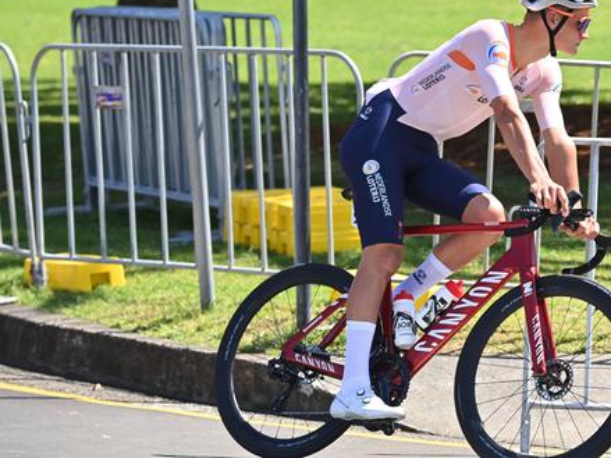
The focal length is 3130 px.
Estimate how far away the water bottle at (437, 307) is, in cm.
1135.0
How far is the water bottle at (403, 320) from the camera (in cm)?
1119.5
